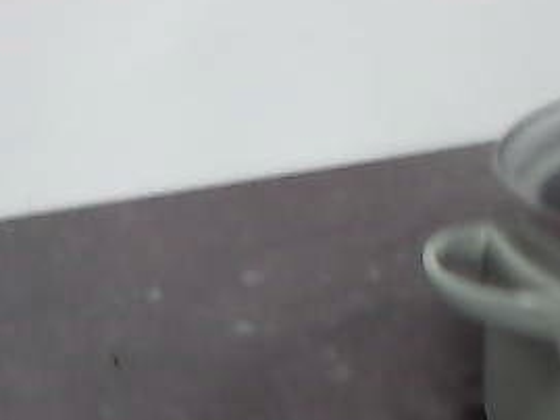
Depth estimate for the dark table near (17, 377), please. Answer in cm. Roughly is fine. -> 53 centimeters.
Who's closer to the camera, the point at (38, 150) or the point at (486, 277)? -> The point at (486, 277).
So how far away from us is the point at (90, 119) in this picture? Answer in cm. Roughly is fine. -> 79 centimeters.
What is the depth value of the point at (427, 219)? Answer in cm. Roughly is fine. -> 70 centimeters.
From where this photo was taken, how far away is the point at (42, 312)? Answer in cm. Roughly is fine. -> 61 centimeters.
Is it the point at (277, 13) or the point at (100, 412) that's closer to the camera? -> The point at (100, 412).
